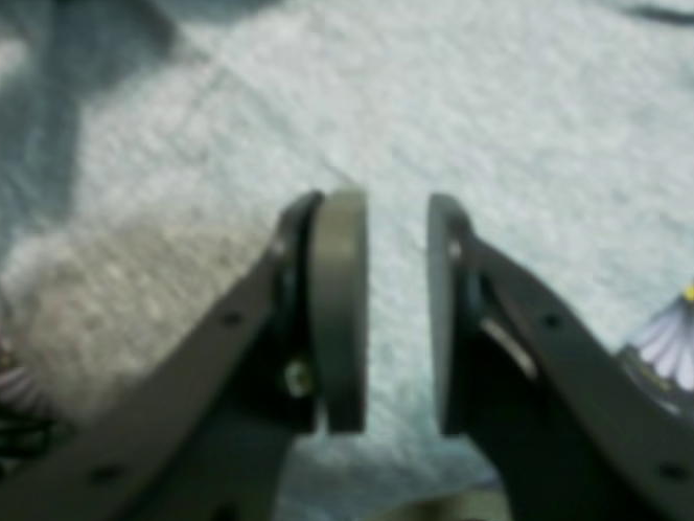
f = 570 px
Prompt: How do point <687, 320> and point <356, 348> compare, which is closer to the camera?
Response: The closer one is point <356, 348>.

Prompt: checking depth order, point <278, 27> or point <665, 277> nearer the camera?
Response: Point <665, 277> is closest.

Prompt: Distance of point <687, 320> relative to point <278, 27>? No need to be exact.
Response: About 14 cm, straight-line.

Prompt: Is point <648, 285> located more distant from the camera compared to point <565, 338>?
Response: yes

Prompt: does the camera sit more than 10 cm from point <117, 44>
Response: yes

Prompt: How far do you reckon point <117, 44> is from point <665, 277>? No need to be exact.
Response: The distance is about 17 cm.

